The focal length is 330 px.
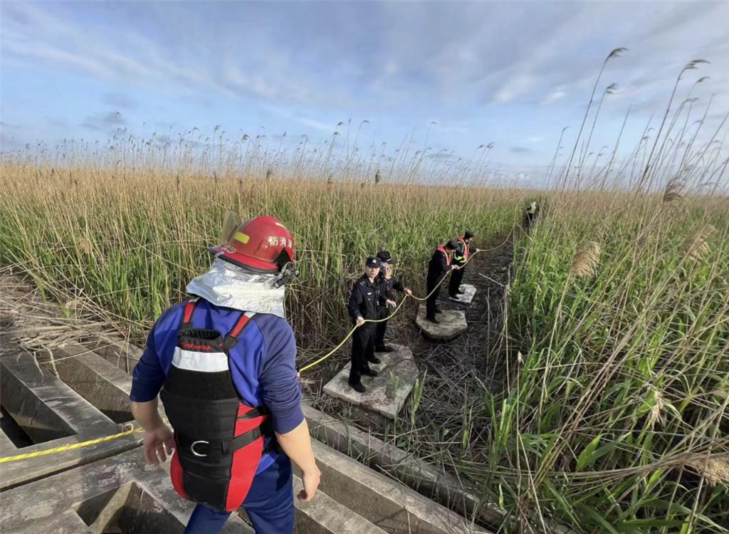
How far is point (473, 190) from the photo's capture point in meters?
9.14

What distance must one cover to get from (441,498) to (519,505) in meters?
0.50

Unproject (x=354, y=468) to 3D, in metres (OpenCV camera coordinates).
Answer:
(-0.06, 1.29, 2.11)

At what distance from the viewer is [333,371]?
3369 mm

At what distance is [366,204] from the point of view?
5.41 meters

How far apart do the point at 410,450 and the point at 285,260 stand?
1900 mm

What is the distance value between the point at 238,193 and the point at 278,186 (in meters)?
1.21

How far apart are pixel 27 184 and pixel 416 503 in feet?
25.2

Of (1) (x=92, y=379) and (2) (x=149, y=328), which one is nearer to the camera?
(1) (x=92, y=379)

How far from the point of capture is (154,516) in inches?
71.0

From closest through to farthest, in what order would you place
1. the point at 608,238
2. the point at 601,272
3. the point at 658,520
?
the point at 658,520 < the point at 601,272 < the point at 608,238

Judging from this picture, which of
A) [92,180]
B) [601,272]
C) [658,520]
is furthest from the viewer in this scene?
[92,180]

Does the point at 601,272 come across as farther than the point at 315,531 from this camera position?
Yes

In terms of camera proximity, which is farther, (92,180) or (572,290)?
(92,180)

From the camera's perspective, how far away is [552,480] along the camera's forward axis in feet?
6.15

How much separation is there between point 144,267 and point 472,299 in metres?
4.45

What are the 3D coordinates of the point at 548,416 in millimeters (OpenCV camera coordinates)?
(1146, 933, 2047)

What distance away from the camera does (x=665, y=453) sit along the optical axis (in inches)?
70.5

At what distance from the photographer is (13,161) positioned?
8.20m

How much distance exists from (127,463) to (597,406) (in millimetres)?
2929

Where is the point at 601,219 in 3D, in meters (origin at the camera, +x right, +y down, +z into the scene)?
(2.92, -0.58, 4.06)

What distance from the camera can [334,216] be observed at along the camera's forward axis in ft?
15.4

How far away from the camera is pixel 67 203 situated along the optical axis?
14.3 feet
